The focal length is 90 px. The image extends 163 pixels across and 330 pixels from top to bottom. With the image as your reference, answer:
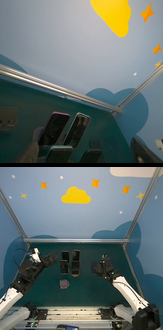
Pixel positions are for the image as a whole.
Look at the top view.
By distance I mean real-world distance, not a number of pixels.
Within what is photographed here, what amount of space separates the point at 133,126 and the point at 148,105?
0.20 m

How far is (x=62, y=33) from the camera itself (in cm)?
43.7

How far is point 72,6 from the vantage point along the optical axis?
0.39m

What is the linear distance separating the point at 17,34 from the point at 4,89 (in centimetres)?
24.2

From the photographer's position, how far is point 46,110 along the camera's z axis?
490 millimetres

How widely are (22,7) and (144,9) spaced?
20.66 inches

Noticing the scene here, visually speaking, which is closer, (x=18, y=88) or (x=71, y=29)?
(x=71, y=29)

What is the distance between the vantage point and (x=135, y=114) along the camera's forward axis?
0.75m

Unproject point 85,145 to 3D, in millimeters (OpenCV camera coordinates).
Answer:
(23, 321, 463)

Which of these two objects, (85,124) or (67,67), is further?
(67,67)

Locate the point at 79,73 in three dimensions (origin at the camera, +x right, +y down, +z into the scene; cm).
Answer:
(-1.3, -3.9, 58.2)

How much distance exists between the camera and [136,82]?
0.76 m

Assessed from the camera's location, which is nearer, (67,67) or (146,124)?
(67,67)

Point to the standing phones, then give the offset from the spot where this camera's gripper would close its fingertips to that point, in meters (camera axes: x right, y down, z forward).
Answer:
(54, 129), offset (-0.098, 0.102, 0.227)

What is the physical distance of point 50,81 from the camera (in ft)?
1.85

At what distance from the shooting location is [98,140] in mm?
537

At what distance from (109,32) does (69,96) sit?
16.42 inches

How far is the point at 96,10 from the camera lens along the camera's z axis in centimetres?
41.7
